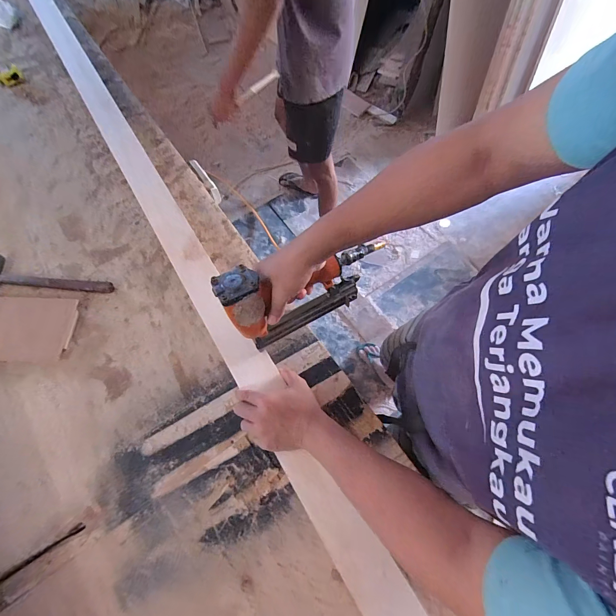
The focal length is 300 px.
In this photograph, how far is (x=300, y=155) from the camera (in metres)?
1.317

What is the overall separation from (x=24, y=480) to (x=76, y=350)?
228 millimetres

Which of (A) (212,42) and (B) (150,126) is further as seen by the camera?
(A) (212,42)

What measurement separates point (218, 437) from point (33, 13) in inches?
60.21

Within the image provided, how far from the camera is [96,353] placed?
60.1 centimetres

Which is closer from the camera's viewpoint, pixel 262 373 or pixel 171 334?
pixel 262 373

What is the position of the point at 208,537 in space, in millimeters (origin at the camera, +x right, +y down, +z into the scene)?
(-156, 362, 480)

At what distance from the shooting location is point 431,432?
385 mm

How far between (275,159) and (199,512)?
2.013 m

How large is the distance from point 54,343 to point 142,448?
0.928 feet

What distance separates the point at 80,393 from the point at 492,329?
676 mm

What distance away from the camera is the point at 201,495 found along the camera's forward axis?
19.90 inches

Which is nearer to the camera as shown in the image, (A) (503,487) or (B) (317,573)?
(A) (503,487)

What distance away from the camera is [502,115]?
1.008 feet

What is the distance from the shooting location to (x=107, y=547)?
47.5 cm

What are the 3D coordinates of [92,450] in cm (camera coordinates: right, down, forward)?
(-37.8, 25.0, 53.4)

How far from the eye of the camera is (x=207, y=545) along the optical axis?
0.475 meters

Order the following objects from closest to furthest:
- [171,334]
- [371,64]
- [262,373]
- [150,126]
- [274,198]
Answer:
[262,373]
[171,334]
[150,126]
[274,198]
[371,64]

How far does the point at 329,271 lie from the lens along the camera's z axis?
495 mm

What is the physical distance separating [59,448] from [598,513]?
28.14 inches

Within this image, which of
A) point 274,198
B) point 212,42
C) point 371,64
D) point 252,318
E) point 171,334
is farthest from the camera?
point 371,64

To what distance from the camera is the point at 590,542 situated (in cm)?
16.9

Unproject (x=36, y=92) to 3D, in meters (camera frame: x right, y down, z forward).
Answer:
(-0.808, -0.642, 0.905)
